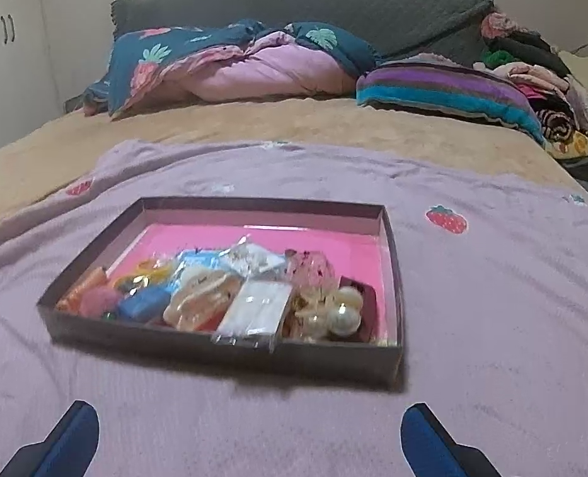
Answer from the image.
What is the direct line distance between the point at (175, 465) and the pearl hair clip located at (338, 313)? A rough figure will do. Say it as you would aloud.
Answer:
fifteen centimetres
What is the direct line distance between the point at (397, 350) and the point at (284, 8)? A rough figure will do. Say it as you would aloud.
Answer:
two hundred five centimetres
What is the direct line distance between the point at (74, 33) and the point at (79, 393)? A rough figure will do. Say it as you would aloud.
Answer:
two hundred eighty-five centimetres
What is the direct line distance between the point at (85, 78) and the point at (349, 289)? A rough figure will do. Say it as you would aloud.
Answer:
two hundred eighty-three centimetres
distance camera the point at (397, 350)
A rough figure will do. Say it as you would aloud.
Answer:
twenty-four centimetres
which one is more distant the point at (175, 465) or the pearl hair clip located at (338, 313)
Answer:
the pearl hair clip located at (338, 313)
